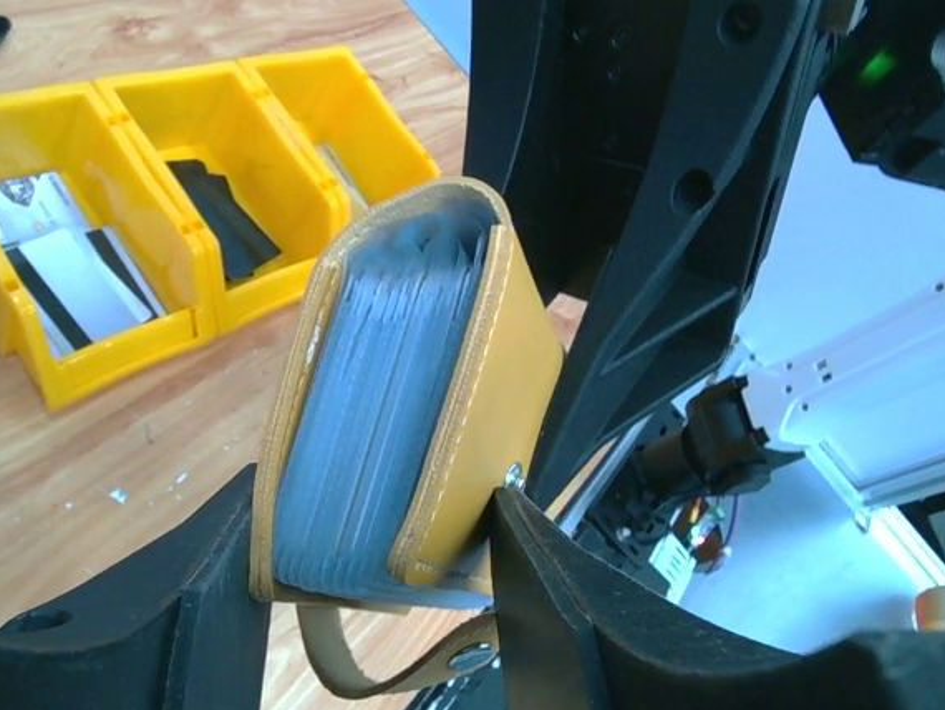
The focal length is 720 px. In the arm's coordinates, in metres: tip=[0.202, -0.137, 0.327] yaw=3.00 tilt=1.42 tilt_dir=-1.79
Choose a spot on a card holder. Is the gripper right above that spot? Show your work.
Card holder: at (483, 380)
Where the gripper would land: (390, 494)
Error right in the image ≈ -0.001 m
Error up in the image ≈ 0.007 m
Image right, in the arm's axes = (cos(yaw), sin(yaw)) = (cos(3.00), sin(3.00)) = (-0.990, 0.141)
Image up, in the arm's axes = (-sin(yaw), cos(yaw)) = (-0.141, -0.990)
Move = error right × image right + error up × image up = -0.001 × (-0.990, 0.141) + 0.007 × (-0.141, -0.990) = (0.000, -0.007) m
Target = tip + move = (0.202, -0.137) + (0.000, -0.007) = (0.202, -0.144) m
Length of the move = √(0.000² + (-0.007)²) = 0.007 m
Lined up (within 0.02 m)? 0.007 < 0.02, so yes
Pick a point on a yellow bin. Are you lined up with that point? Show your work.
Yellow bin: at (115, 357)
Where the gripper would land: (390, 494)
Error right in the image ≈ -0.053 m
Error up in the image ≈ 0.181 m
Image right, in the arm's axes = (cos(yaw), sin(yaw)) = (cos(3.00), sin(3.00)) = (-0.990, 0.141)
Image up, in the arm's axes = (-sin(yaw), cos(yaw)) = (-0.141, -0.990)
Move = error right × image right + error up × image up = -0.053 × (-0.990, 0.141) + 0.181 × (-0.141, -0.990) = (0.027, -0.187) m
Target = tip + move = (0.202, -0.137) + (0.027, -0.187) = (0.229, -0.324) m
Length of the move = √(0.027² + (-0.187)²) = 0.189 m
Lined up (within 0.02 m)? 0.189 ≥ 0.02, so no
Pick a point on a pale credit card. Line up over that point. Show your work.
Pale credit card: at (68, 266)
Where the gripper would land: (390, 494)
Error right in the image ≈ -0.095 m
Error up in the image ≈ 0.254 m
Image right, in the arm's axes = (cos(yaw), sin(yaw)) = (cos(3.00), sin(3.00)) = (-0.990, 0.141)
Image up, in the arm's axes = (-sin(yaw), cos(yaw)) = (-0.141, -0.990)
Move = error right × image right + error up × image up = -0.095 × (-0.990, 0.141) + 0.254 × (-0.141, -0.990) = (0.058, -0.265) m
Target = tip + move = (0.202, -0.137) + (0.058, -0.265) = (0.260, -0.402) m
Length of the move = √(0.058² + (-0.265)²) = 0.271 m
Lined up before moving (within 0.02 m)? 0.271 ≥ 0.02, so no
